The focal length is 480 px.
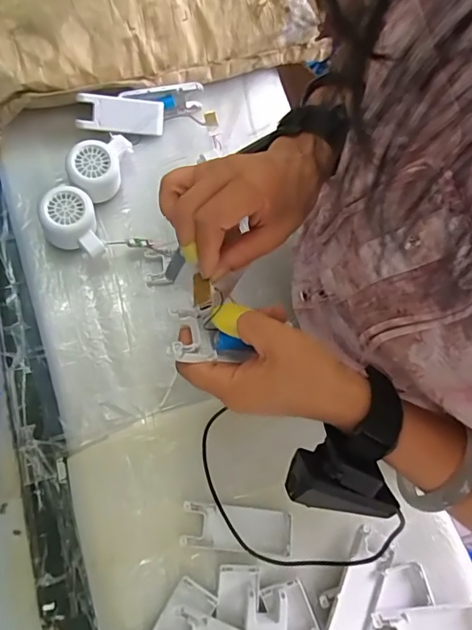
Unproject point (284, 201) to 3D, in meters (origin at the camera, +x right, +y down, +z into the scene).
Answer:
(0.031, -0.078, 0.319)

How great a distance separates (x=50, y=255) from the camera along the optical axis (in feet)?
1.689

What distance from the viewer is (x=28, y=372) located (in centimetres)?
49.0

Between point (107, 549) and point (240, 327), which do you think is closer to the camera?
point (240, 327)

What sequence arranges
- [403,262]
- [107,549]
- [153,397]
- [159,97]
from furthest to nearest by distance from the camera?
[159,97] > [153,397] > [107,549] > [403,262]

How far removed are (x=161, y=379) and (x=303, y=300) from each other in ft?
0.557

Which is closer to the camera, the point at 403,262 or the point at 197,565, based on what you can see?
the point at 403,262

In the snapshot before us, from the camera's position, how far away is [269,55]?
600mm

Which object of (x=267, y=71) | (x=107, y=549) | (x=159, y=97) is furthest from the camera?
(x=267, y=71)

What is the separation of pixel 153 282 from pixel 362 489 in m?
0.308

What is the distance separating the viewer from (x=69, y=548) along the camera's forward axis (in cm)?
45.7

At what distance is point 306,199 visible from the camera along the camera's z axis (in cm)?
33.4

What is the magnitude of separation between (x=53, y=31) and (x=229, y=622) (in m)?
0.623

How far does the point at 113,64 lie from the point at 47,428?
409 mm

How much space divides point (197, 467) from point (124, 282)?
0.210 meters

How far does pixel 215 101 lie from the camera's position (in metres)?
0.598

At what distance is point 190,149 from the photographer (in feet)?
1.890

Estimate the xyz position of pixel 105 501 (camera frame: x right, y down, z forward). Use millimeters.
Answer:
(-126, 173, 457)

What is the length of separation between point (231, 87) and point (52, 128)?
0.235 metres

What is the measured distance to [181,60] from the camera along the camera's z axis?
0.554 meters

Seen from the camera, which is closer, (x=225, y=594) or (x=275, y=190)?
(x=275, y=190)

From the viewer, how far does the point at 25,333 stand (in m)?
0.497

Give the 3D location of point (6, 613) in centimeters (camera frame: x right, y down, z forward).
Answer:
(-20.7, 26.3, 43.1)
